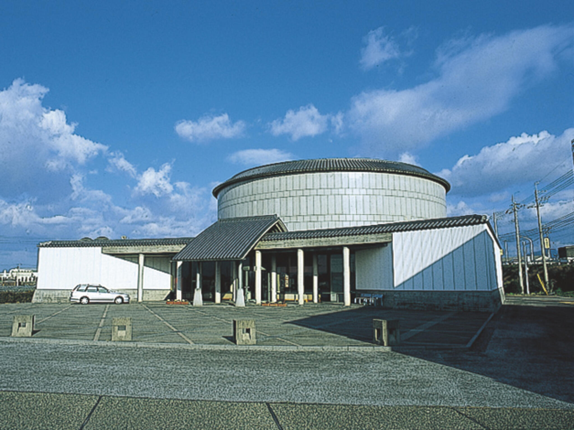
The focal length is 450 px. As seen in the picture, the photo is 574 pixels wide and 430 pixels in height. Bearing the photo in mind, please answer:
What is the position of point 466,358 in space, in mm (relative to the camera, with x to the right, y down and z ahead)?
(4432, 3559, 11070)

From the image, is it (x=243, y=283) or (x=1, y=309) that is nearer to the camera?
(x=1, y=309)

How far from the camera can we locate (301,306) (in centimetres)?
3008

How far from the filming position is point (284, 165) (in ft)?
148

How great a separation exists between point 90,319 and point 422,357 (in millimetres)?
15901

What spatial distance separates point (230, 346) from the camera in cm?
1251

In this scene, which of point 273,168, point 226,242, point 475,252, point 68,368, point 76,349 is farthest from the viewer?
point 273,168

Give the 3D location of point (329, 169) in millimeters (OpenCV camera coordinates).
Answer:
(3925, -4238, 41656)

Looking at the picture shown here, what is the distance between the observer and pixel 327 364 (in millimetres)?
10195

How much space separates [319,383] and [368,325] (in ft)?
33.4

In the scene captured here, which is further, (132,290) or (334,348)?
(132,290)

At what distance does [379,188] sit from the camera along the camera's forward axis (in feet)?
138

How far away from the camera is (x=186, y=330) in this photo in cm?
1667

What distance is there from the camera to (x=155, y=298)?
124ft

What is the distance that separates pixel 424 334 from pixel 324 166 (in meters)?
28.2

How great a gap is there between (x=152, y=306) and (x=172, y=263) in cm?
835

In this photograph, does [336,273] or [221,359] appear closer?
[221,359]

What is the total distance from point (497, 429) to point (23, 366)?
932 centimetres

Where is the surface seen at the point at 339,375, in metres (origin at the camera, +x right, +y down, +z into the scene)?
(1.06, 3.26, 9.08)

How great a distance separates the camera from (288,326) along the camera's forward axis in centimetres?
1781

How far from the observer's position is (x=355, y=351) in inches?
480

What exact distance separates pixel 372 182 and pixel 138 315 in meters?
25.7

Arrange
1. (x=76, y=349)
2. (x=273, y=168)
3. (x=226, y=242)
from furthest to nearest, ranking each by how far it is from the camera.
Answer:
(x=273, y=168), (x=226, y=242), (x=76, y=349)
